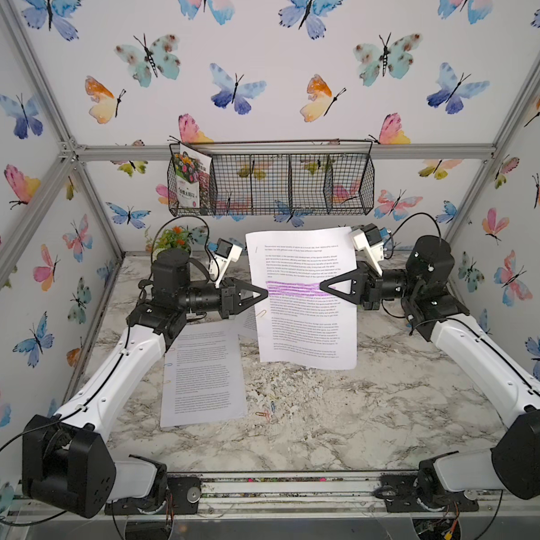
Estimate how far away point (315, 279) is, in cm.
64.6
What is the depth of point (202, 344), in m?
1.00
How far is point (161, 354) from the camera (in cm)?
56.0
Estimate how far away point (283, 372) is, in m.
0.94
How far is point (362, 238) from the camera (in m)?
0.60
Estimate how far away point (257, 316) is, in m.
0.72
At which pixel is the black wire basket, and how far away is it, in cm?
(243, 178), 99.4 cm
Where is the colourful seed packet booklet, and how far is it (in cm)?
(188, 173), 91.6 cm
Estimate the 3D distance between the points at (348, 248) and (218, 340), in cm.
52.5
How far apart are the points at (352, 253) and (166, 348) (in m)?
0.38
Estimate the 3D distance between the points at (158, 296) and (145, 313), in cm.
4.2
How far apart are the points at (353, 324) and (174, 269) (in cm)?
36.1
